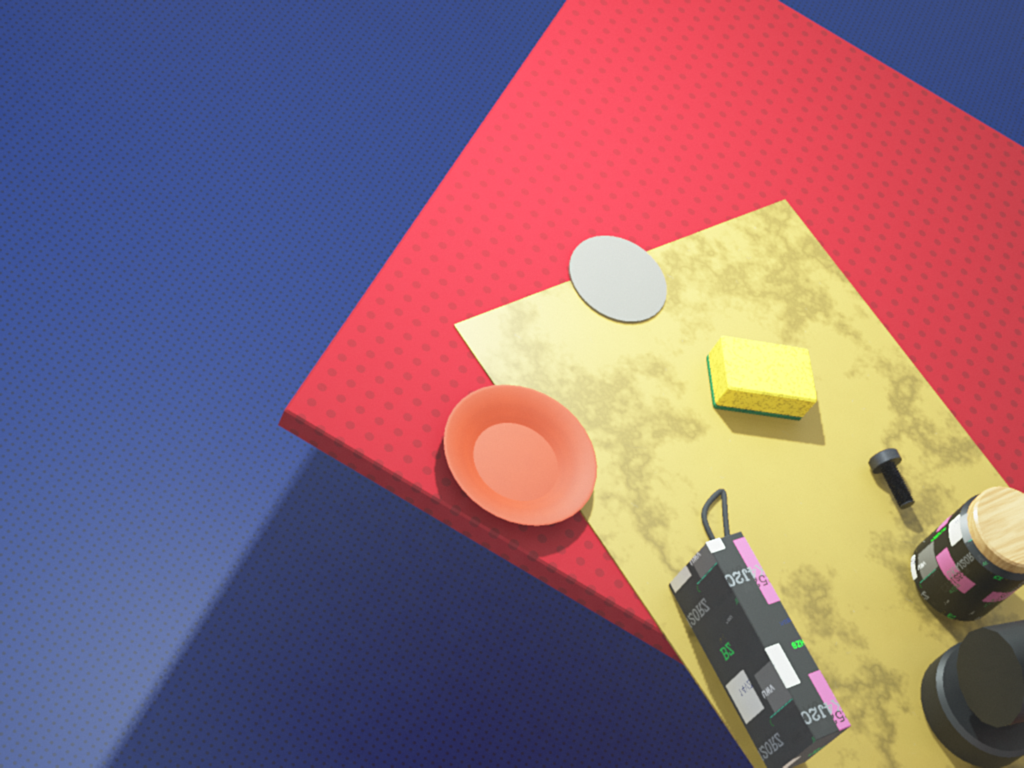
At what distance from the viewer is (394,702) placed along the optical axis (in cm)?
205.0

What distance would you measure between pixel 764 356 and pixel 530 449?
0.853ft

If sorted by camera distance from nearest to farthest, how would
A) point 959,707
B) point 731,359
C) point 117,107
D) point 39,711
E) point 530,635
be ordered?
point 959,707
point 731,359
point 39,711
point 530,635
point 117,107

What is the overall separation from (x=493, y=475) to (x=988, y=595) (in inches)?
17.92

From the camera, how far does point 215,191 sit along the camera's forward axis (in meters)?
2.370

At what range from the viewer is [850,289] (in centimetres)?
179.3

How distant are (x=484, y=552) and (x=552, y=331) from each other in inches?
24.85

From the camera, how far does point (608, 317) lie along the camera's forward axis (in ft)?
5.450

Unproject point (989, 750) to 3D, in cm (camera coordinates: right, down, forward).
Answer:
(40.9, 31.4, 149.9)

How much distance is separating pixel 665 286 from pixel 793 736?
485 millimetres

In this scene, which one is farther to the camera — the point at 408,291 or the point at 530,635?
the point at 530,635

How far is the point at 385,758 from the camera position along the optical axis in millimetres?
2008

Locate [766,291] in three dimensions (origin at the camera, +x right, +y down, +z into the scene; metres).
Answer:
(0.255, -0.093, 1.752)

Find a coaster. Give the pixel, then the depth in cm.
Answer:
(617, 279), 168.9 cm

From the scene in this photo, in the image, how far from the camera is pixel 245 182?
2.395 metres

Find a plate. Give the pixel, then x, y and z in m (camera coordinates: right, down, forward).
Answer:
[520, 454], at (0.007, 0.062, 1.539)

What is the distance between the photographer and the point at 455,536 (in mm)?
2201

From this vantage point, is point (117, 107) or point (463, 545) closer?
point (463, 545)

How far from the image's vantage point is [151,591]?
2024mm
